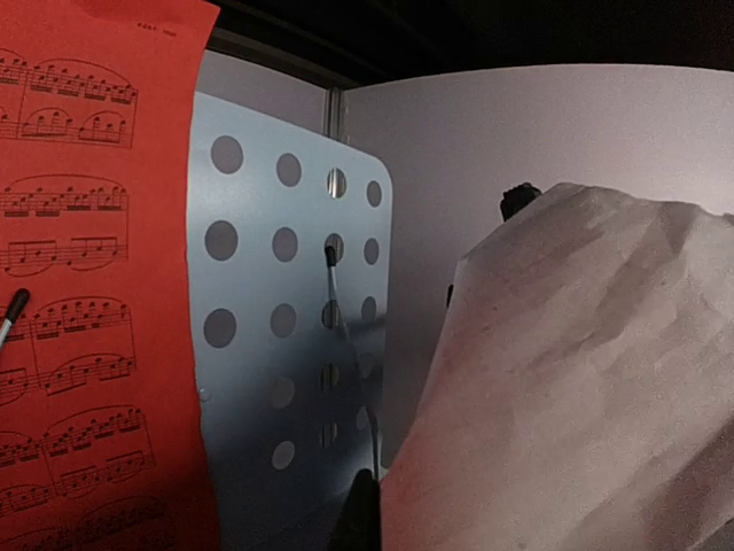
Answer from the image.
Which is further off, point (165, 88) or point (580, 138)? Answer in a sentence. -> Between point (165, 88) and point (580, 138), the greater distance from the camera belongs to point (580, 138).
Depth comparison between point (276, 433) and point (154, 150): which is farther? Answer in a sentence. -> When point (276, 433) and point (154, 150) are compared by camera distance, the farther is point (276, 433).
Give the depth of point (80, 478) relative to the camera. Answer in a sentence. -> Point (80, 478) is at a depth of 0.114 m.
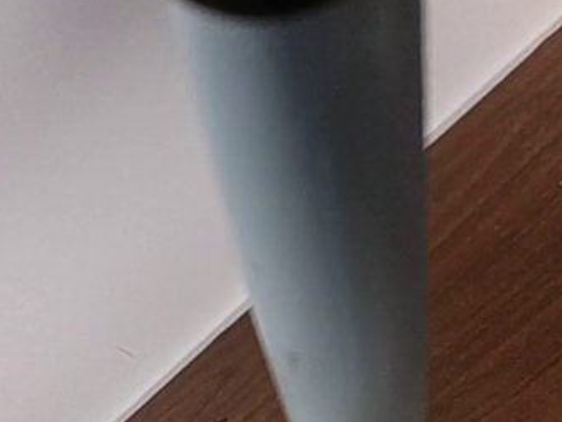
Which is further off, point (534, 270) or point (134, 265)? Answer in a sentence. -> Between point (534, 270) and point (134, 265), the greater distance from the camera belongs to point (134, 265).
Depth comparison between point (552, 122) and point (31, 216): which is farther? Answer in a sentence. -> When point (552, 122) and point (31, 216) are compared by camera distance, the farther is point (31, 216).
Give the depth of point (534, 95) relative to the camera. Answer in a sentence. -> Point (534, 95) is at a depth of 0.399 m.
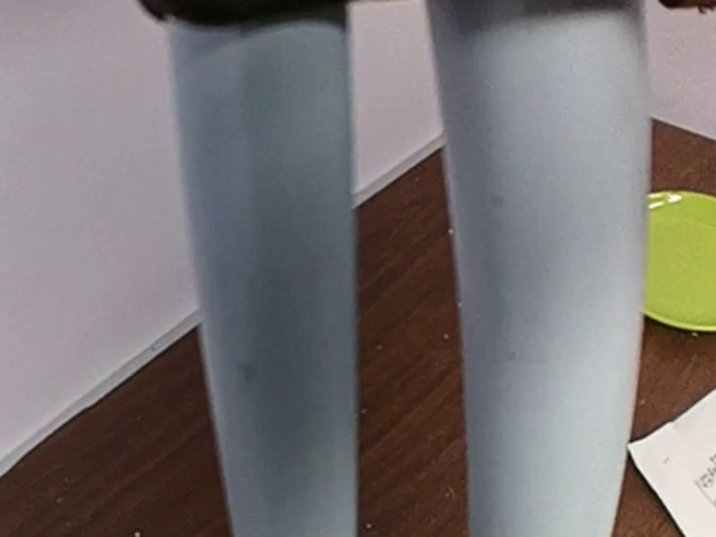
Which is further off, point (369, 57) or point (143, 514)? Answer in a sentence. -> Between point (369, 57) and point (143, 514), the greater distance from the camera belongs to point (369, 57).
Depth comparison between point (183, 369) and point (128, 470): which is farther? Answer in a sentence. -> When point (183, 369) and point (128, 470) are compared by camera distance, the farther is point (183, 369).
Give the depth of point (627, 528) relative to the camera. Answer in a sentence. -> Point (627, 528) is at a depth of 0.299 m.
